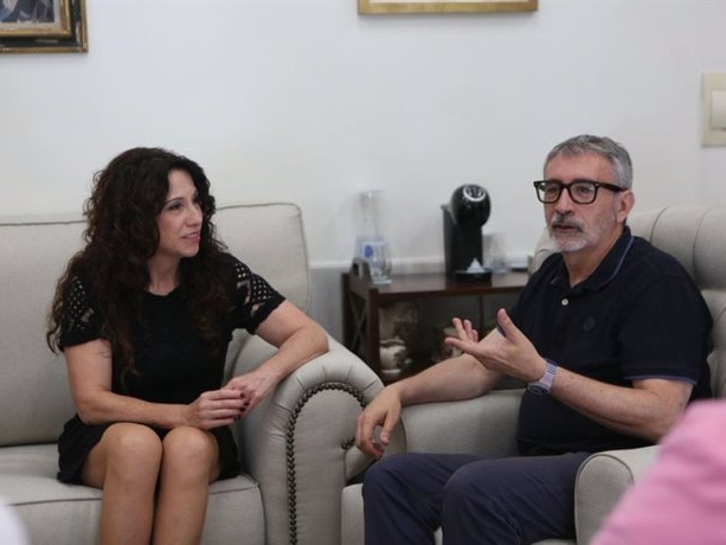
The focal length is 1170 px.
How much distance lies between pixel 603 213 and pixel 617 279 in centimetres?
14

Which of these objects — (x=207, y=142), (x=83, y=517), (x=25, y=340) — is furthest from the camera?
(x=207, y=142)

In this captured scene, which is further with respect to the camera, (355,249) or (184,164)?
(355,249)

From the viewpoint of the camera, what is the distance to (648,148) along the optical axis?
375 centimetres

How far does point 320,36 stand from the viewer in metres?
3.49

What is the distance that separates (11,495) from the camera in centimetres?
242

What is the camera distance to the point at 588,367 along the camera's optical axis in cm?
233

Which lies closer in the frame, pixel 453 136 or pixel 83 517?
pixel 83 517

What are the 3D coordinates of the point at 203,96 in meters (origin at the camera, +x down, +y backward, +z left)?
(-0.52, -3.43, 0.47)

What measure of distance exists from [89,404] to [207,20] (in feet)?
4.44

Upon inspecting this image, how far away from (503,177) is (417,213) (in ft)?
0.98

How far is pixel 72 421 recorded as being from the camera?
266 cm

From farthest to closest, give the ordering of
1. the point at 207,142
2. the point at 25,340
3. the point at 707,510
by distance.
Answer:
the point at 207,142, the point at 25,340, the point at 707,510

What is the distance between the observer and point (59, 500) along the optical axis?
7.95 ft

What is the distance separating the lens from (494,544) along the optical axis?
2070 mm

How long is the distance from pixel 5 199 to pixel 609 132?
1.86 m

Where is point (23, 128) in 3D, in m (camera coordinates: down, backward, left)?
(-0.41, -3.32, 0.97)

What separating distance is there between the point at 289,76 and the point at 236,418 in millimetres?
1309

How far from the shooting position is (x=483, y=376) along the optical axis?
2.56 m

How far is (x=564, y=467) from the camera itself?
2.18 meters

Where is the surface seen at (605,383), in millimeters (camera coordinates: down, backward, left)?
(216, -2286, -473)

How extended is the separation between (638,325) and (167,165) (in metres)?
1.11

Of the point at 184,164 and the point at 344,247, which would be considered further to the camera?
the point at 344,247
